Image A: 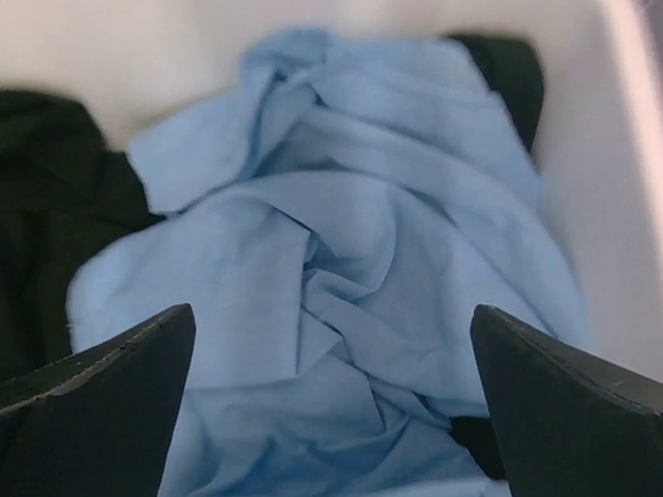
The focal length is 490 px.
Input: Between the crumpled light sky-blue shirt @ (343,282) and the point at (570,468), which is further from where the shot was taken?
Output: the crumpled light sky-blue shirt @ (343,282)
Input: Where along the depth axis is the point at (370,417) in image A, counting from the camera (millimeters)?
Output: 229 millimetres
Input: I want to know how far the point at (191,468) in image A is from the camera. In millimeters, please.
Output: 224 millimetres
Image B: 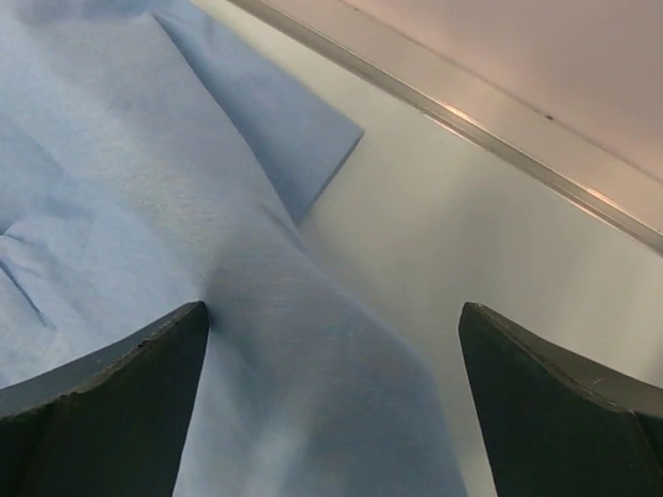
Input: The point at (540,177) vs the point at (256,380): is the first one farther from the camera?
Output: yes
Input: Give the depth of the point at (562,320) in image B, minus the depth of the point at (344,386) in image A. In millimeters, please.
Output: -40 millimetres
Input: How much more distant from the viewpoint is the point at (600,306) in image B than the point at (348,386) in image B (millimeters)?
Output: 39 millimetres
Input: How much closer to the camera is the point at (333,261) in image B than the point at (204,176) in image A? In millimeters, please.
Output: 38 millimetres
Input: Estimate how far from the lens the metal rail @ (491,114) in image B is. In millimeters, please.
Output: 211 millimetres
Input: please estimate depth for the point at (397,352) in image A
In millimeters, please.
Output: 227 millimetres
